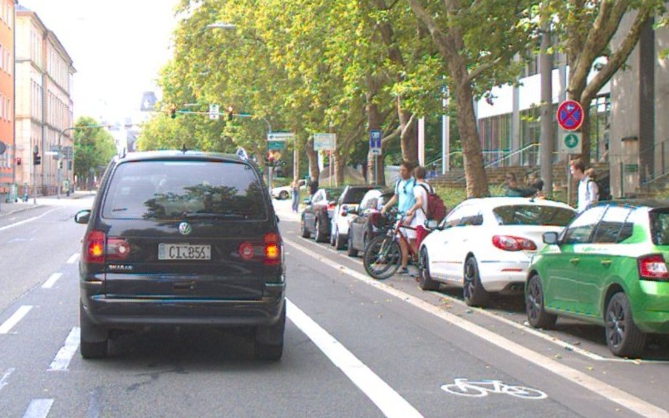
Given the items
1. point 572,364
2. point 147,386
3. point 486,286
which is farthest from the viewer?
point 486,286

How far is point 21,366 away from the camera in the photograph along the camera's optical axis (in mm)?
10697

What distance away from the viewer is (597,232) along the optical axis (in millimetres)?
14281

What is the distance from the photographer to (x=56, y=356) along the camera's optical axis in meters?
11.4

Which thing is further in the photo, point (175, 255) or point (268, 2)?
point (268, 2)

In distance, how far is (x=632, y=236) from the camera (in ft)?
44.3

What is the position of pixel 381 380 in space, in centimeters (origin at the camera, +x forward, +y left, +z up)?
(1061, -35, -127)

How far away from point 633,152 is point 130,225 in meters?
38.7

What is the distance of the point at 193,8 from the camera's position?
76.9 metres

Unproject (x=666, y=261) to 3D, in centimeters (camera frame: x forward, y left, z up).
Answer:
(1288, -306, -46)

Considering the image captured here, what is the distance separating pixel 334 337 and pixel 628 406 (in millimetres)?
4033

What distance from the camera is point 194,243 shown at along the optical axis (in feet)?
34.4

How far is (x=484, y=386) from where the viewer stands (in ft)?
34.6

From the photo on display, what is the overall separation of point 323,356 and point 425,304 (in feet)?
20.3

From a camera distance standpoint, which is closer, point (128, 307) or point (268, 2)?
point (128, 307)

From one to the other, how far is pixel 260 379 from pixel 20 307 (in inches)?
243

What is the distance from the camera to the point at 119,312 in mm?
10307

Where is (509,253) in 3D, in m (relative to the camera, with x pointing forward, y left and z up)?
(17.42, -2.20, -0.54)

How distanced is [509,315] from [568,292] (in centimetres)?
220

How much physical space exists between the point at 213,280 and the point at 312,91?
5259 centimetres

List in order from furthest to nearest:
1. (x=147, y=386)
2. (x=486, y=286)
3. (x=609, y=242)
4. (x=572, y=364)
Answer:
(x=486, y=286), (x=609, y=242), (x=572, y=364), (x=147, y=386)

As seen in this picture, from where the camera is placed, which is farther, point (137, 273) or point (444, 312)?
point (444, 312)

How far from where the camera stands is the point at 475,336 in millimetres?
14299
